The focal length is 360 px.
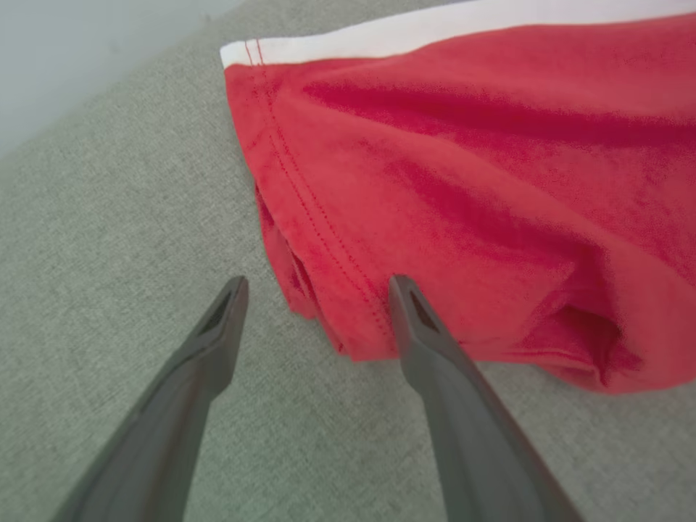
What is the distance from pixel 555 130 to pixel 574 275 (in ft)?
0.188

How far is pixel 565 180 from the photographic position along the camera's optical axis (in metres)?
0.131

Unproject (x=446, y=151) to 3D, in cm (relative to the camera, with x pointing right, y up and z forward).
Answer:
(3.4, 3.8, 12.8)

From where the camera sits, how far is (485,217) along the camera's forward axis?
0.390 ft

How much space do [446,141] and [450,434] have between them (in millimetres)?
108

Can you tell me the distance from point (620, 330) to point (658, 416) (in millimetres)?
48

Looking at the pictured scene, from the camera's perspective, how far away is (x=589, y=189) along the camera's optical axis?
5.08 inches

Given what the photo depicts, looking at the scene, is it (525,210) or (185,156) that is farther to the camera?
(185,156)

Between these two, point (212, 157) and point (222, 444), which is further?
point (212, 157)

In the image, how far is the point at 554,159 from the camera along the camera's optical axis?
13.4 cm

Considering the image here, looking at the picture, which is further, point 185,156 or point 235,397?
point 185,156

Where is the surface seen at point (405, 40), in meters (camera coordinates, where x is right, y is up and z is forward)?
(0.025, 0.095, 0.155)

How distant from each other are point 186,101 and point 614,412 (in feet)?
0.750

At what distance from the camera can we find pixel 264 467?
110 mm

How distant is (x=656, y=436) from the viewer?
12.5 centimetres

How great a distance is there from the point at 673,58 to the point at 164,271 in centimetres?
21.4

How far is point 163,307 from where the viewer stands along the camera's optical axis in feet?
0.421

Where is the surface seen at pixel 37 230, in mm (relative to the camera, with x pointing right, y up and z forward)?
(-139, 14, 141)

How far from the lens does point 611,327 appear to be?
114mm

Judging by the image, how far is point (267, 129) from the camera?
0.145 meters

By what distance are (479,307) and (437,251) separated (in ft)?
0.073
